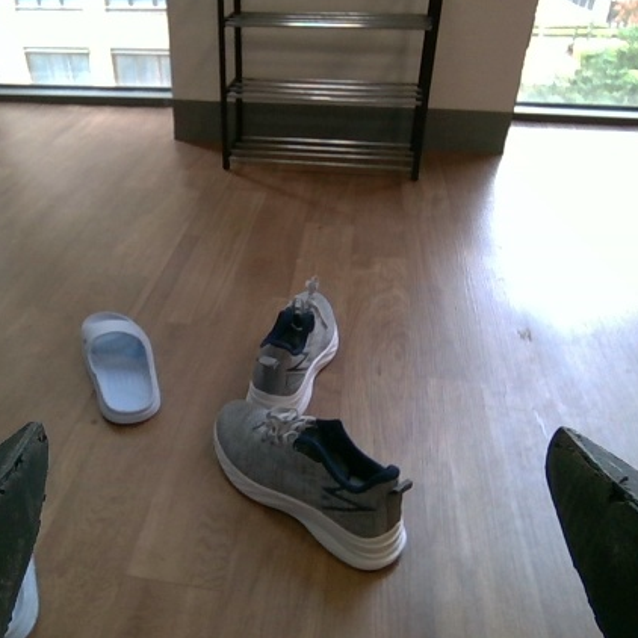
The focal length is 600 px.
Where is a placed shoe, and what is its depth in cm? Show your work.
Position in the image: (297, 463)
Edge pixels: (221, 410), (405, 534)
Apparent size = sqrt((405 - 221)^2 + (534 - 410)^2) = 222 px
Actual size ≈ 24.7 cm
Distance = focal length * actual size / apparent size = 600 * 24.7 / 222 = 66.8 cm
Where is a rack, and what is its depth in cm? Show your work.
Position in the image: (401, 156)
Edge pixels: (219, 58), (433, 58)
Apparent size = 433 - 219 = 214 px
Actual size ≈ 53.9 cm
Distance = focal length * actual size / apparent size = 600 * 53.9 / 214 = 151.1 cm
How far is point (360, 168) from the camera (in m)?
1.555
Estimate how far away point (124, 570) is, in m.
0.623
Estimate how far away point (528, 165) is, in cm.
157.3
